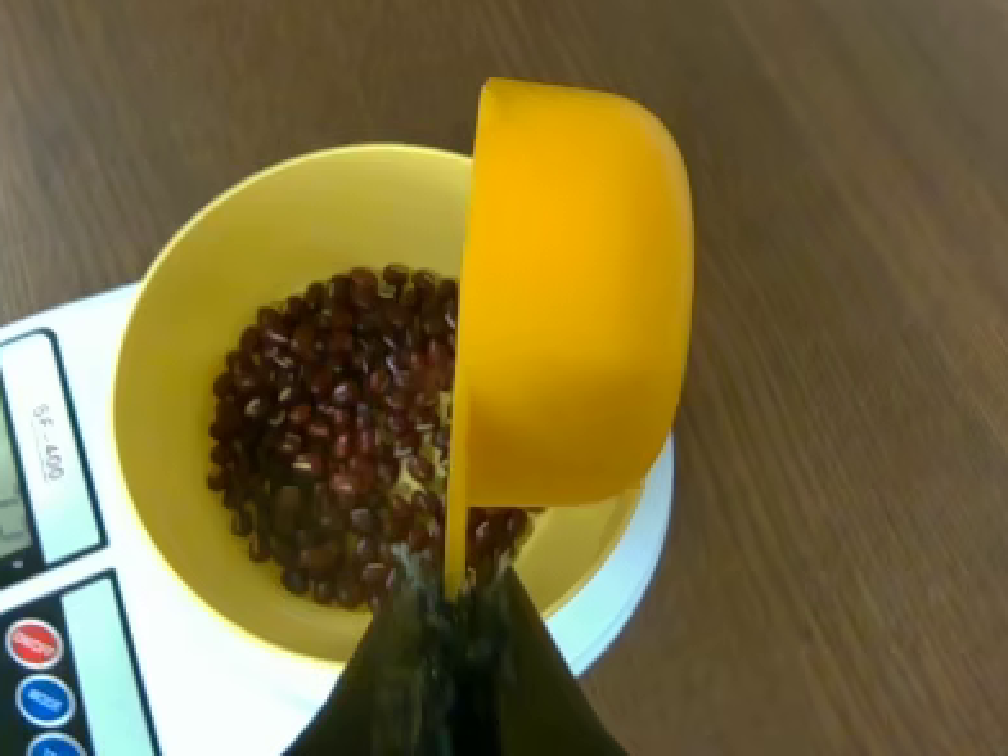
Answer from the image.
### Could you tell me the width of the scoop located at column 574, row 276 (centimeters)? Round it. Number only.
3

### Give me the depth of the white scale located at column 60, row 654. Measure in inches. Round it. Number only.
8

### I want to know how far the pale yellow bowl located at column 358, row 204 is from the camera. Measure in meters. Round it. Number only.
0.22

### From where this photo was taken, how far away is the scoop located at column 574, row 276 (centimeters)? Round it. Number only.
11

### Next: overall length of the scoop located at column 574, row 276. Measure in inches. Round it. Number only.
2

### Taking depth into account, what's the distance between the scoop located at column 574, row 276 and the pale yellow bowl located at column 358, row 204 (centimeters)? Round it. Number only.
12

